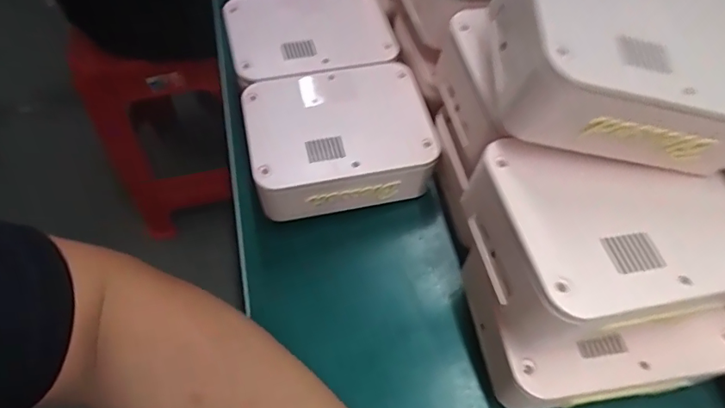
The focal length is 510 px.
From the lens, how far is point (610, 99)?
21.1cm

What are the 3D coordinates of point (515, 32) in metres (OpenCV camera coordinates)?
(0.073, -0.082, 0.241)

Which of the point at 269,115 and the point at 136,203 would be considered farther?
the point at 136,203

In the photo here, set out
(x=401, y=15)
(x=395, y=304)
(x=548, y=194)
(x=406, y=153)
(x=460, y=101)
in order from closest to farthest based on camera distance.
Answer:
(x=548, y=194), (x=460, y=101), (x=406, y=153), (x=401, y=15), (x=395, y=304)

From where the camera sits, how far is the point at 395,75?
1.251 feet

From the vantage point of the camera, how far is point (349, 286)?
17.57 inches

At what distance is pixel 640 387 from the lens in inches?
10.16

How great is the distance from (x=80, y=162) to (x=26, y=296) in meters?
1.277

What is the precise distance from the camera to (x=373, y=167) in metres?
0.335

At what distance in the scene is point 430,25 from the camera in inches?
13.39

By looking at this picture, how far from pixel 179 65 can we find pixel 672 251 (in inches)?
30.07

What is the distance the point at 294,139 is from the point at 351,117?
1.79 inches

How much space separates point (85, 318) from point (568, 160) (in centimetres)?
26.3

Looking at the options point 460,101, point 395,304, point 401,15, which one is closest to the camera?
point 460,101

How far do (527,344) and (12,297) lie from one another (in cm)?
24.3

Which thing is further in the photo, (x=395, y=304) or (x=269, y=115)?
(x=395, y=304)

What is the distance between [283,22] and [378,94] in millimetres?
114

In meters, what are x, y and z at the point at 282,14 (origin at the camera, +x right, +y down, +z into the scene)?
(-0.065, -0.155, 0.412)

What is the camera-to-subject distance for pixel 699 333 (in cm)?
26.5

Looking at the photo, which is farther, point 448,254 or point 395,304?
point 395,304

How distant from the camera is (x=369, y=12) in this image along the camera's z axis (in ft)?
1.432

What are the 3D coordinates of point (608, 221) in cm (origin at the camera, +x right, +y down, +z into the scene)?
(11.5, 0.8, 23.7)

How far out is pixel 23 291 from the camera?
239 millimetres
